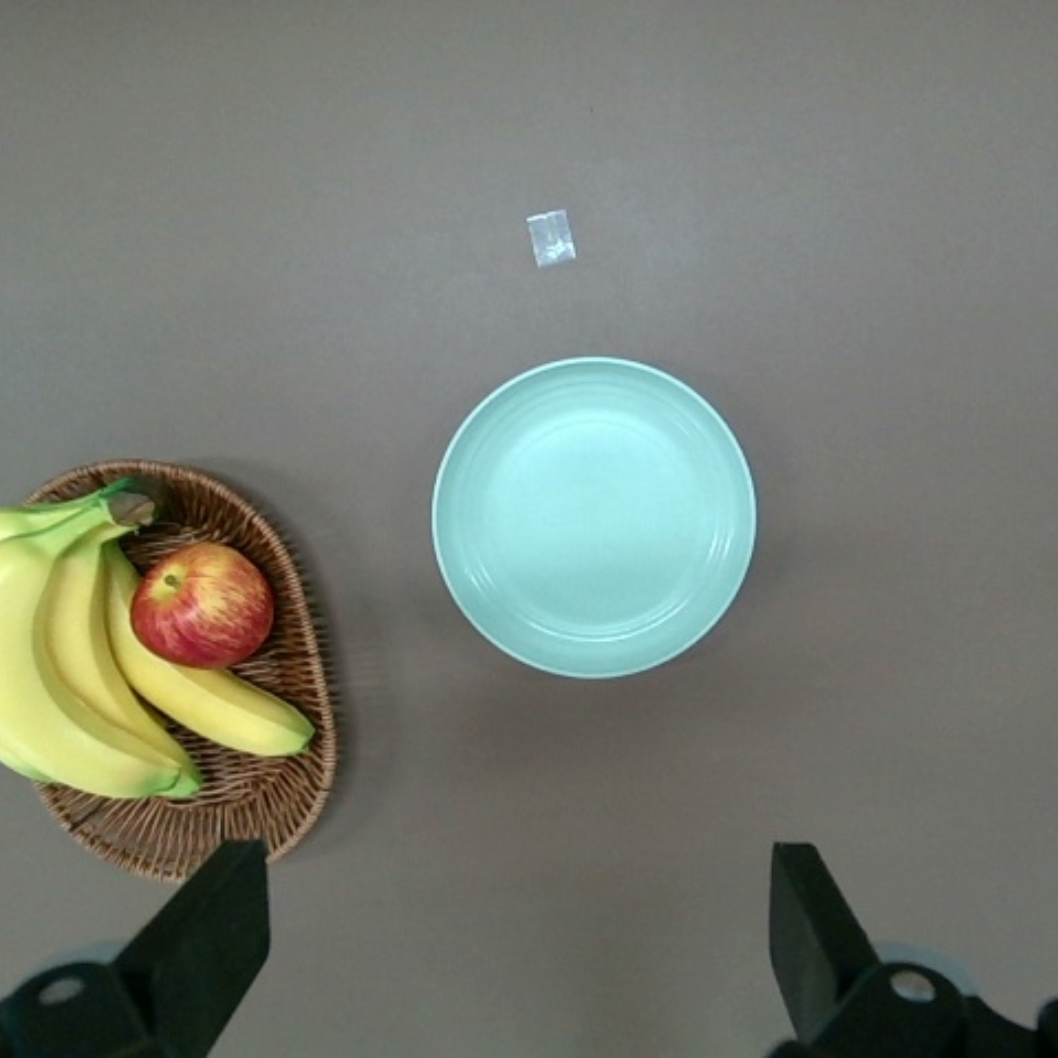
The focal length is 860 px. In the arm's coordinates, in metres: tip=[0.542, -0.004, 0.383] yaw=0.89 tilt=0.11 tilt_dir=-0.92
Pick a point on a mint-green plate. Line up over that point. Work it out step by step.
Mint-green plate: pixel (596, 494)
Where the gripper would land: (574, 519)
Offset right in the image ≈ 0.014 m
Offset up in the image ≈ 0.016 m
Image right, in the arm's axes = (cos(yaw), sin(yaw)) = (cos(0.89), sin(0.89)) = (0.629, 0.777)
Image up, in the arm's axes = (-sin(yaw), cos(yaw)) = (-0.777, 0.629)
Move = offset right × image right + offset up × image up = 0.014 × (0.629, 0.777) + 0.016 × (-0.777, 0.629) = (-0.004, 0.021) m
Target = tip + move = (0.542, -0.004) + (-0.004, 0.021) = (0.538, 0.017) m
Length of the move = √((-0.004)² + 0.021²) = 0.021 m
Lined up already (within 0.02 m)? 0.021 ≥ 0.02, so no
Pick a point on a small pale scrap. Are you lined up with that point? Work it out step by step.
Small pale scrap: pixel (552, 236)
Where the gripper would land: (574, 519)
Offset right in the image ≈ -0.010 m
Offset up in the image ≈ 0.172 m
Image right, in the arm's axes = (cos(yaw), sin(yaw)) = (cos(0.89), sin(0.89)) = (0.629, 0.777)
Image up, in the arm's axes = (-sin(yaw), cos(yaw)) = (-0.777, 0.629)
Move = offset right × image right + offset up × image up = -0.010 × (0.629, 0.777) + 0.172 × (-0.777, 0.629) = (-0.140, 0.100) m
Target = tip + move = (0.542, -0.004) + (-0.140, 0.100) = (0.402, 0.096) m
Length of the move = √((-0.140)² + 0.100²) = 0.172 m
Lined up (within 0.02 m)? 0.172 ≥ 0.02, so no
